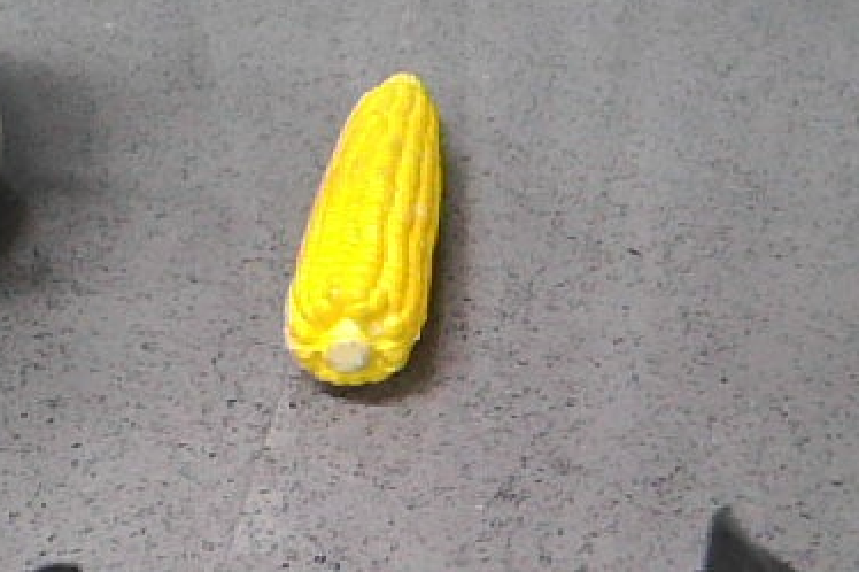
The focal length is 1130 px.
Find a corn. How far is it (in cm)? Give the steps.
Position in the image: (366, 260)
Opposite edges: (311, 215), (434, 242)
Apparent size = √((434 - 311)² + (242 - 215)²) = 126 px
Actual size ≈ 4.6 cm
Distance from the camera = focal length × actual size / apparent size = 1130 × 4.6 / 126 = 41.3 cm
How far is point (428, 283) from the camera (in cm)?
39.6
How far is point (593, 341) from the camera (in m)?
0.412
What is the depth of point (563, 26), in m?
0.583
